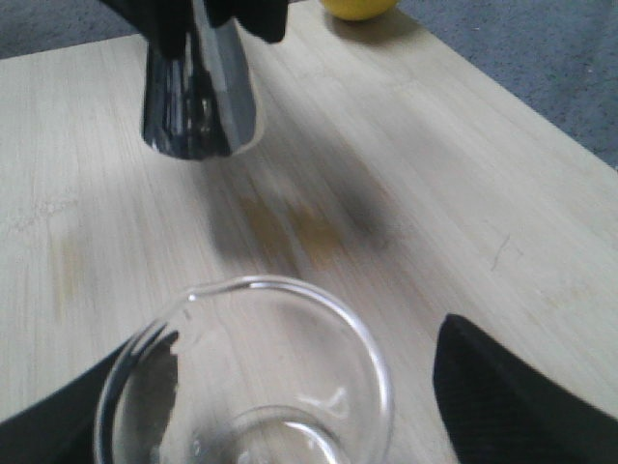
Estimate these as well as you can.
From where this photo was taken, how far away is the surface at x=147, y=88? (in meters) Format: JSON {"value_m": 0.147}
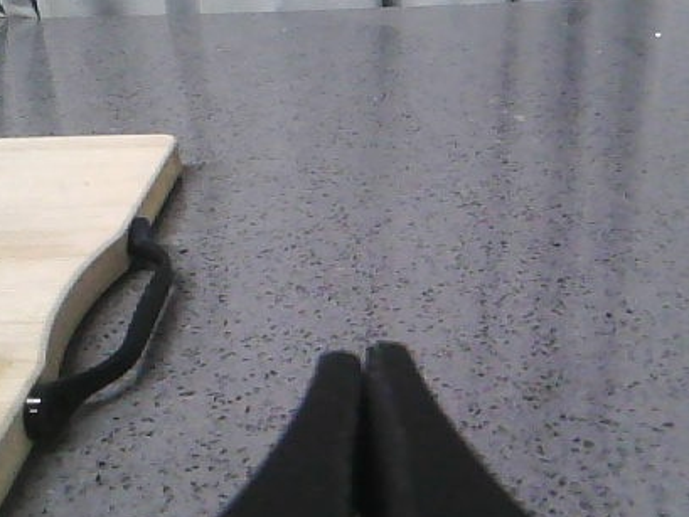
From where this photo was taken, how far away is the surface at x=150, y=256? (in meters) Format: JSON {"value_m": 0.313}
